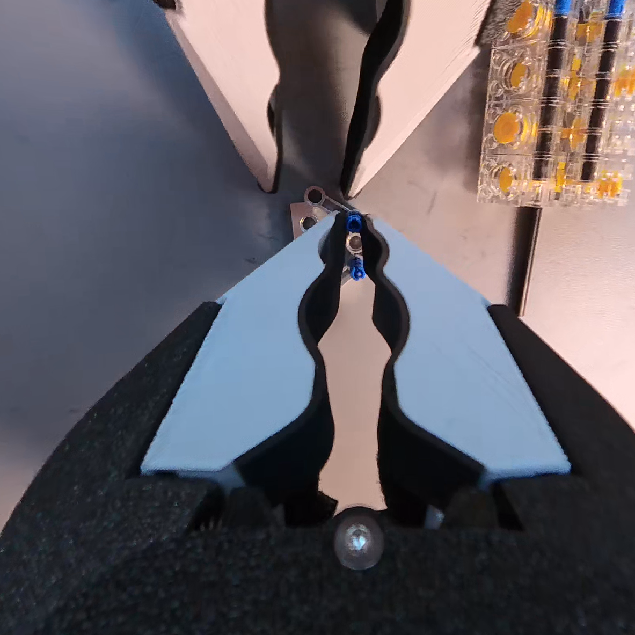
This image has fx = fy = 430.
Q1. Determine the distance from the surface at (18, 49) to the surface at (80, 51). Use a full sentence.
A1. The distance separating the surface at (18, 49) and the surface at (80, 51) is roughly 2.1 centimeters.

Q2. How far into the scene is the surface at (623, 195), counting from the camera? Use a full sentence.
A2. In camera coordinates, the surface at (623, 195) has a depth of 12.7 centimeters.

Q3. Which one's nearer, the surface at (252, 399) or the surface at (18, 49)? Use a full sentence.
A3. Looking at the surface at (252, 399) and the surface at (18, 49), the camera sits closer to the surface at (252, 399).

